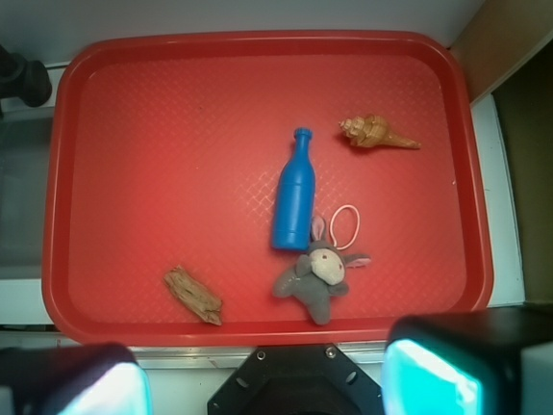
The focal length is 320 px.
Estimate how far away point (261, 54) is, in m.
0.311
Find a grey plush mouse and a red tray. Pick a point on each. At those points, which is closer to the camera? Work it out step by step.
Grey plush mouse: pixel (318, 272), depth ≈ 25.2 cm
Red tray: pixel (59, 193), depth ≈ 27.9 cm
Depths: 25.2 < 27.9
Closer to the camera: grey plush mouse
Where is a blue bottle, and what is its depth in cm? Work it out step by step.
Pixel: (294, 193)
Edges: (288, 250), (304, 128)
Size in pixels = √((304 - 288)² + (250 - 128)²) = 123 px
Actual size ≈ 10.9 cm
Depth = focal length × actual size / size in pixels = 320 × 10.9 / 123 = 28.4 cm
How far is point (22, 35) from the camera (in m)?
0.279
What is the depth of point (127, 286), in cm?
28.0
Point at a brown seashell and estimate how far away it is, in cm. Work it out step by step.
Pixel: (376, 133)
Edges: (380, 116), (380, 145)
Size in pixels = 145 - 116 = 29 px
Actual size ≈ 2.5 cm
Depth = focal length × actual size / size in pixels = 320 × 2.5 / 29 = 27.6 cm
